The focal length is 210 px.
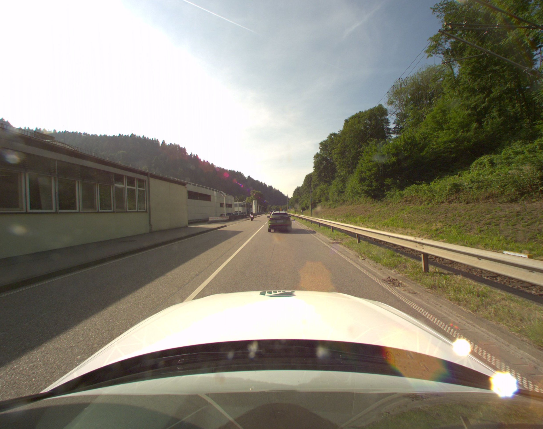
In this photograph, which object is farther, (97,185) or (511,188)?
(511,188)

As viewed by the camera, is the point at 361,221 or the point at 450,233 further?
the point at 361,221

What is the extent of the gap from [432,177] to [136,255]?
3168 cm

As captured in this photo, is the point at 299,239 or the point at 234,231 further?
the point at 234,231

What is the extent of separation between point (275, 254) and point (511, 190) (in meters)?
15.8

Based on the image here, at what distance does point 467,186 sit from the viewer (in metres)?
16.0

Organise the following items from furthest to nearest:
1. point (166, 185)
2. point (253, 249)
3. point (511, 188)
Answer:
point (166, 185)
point (511, 188)
point (253, 249)

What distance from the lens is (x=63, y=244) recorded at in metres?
9.14

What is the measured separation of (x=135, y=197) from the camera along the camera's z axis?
45.2 ft

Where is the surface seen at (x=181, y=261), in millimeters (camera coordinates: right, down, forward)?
(-2806, 1455, 6769)

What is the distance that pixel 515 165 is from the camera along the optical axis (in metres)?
15.2

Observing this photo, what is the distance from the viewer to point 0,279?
4881 millimetres

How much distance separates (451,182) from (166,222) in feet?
82.7

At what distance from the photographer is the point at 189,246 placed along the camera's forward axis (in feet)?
32.6

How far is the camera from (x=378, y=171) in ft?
93.1

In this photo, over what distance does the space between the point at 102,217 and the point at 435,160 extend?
35729 millimetres

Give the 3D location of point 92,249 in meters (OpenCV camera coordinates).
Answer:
(-7.05, 1.38, 8.59)

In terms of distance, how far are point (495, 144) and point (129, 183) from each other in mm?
37104

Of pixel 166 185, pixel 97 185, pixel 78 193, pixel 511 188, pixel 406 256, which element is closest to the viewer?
pixel 406 256

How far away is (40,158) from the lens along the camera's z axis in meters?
8.60

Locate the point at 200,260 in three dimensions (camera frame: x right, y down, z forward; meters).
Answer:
(-2.25, 1.45, 6.91)

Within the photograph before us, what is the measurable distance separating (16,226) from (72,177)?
110 inches

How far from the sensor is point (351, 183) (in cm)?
3998
